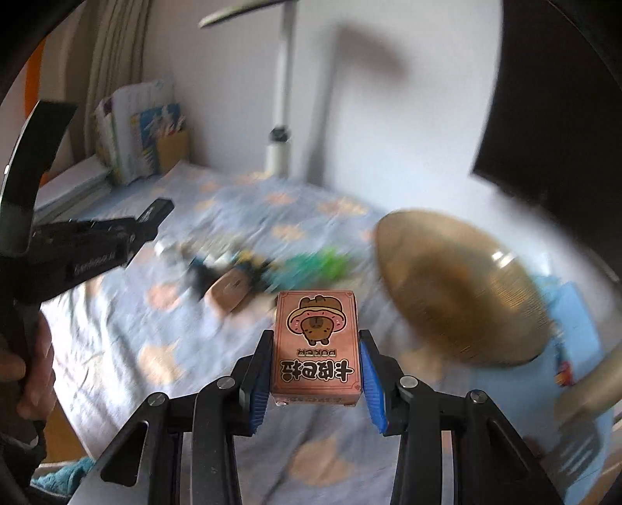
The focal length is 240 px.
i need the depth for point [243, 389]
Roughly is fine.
Looks like 0.07 meters.

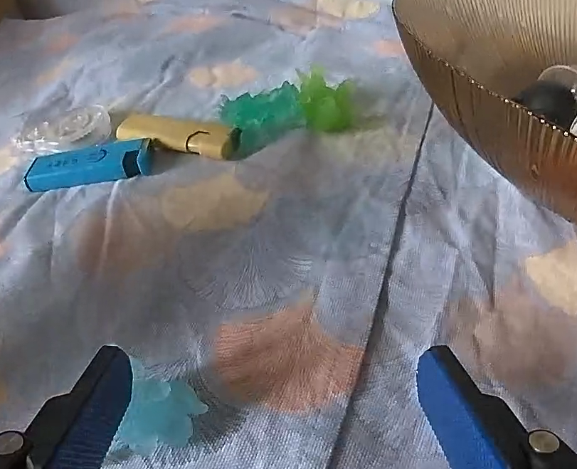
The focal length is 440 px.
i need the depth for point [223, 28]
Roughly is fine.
Looks like 0.35 meters.

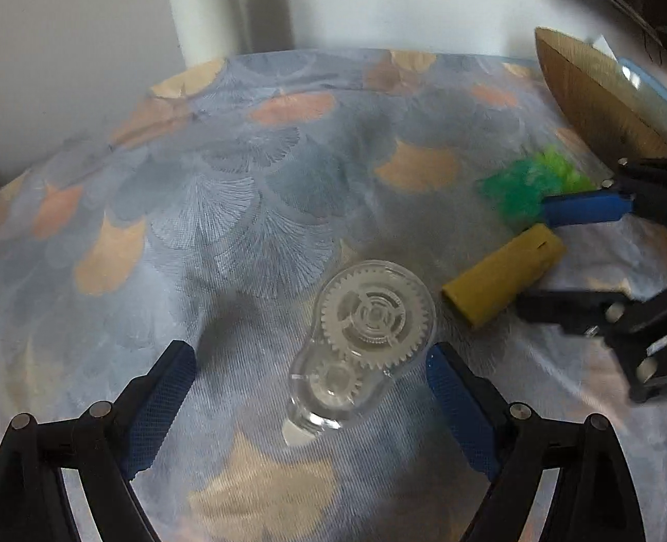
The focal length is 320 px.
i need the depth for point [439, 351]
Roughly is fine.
Looks like 0.11 meters.

